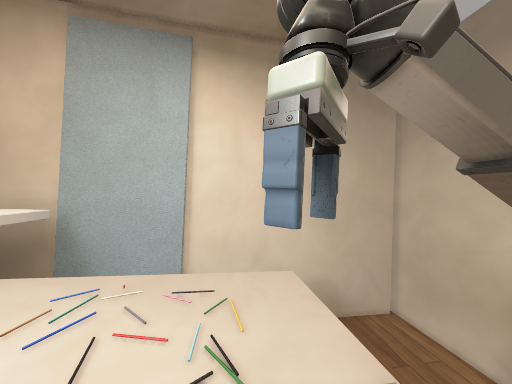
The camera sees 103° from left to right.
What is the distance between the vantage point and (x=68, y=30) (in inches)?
59.39

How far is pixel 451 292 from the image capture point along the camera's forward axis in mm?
1588

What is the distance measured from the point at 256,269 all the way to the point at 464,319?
5.233 feet

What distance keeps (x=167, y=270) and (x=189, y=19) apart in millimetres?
2077

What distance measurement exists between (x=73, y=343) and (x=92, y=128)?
4.957ft

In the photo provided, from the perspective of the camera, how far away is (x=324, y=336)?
0.638 metres

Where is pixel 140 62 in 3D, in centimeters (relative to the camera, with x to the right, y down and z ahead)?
(-91.3, -102.3, 159.7)

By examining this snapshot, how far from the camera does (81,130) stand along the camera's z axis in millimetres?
1519

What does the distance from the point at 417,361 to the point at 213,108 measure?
98.96 inches

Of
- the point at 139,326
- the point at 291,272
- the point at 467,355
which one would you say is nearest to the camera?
the point at 139,326

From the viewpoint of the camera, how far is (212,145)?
1.766 meters

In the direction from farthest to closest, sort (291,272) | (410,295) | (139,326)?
(410,295)
(291,272)
(139,326)

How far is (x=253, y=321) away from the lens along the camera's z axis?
69.9cm

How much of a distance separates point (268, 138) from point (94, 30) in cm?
220.9

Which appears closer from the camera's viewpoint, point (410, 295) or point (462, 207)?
point (462, 207)

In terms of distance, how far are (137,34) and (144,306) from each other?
1.940 m

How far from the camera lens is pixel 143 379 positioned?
46.8cm

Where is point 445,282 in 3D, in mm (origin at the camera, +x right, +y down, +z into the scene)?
(1531, 731, 1632)

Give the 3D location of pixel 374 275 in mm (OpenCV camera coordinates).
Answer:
(1200, 845, 2045)

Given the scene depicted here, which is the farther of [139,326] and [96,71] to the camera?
[96,71]

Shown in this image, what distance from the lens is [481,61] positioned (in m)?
0.206

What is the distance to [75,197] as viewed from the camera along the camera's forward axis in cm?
150.8

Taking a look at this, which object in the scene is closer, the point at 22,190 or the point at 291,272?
the point at 291,272
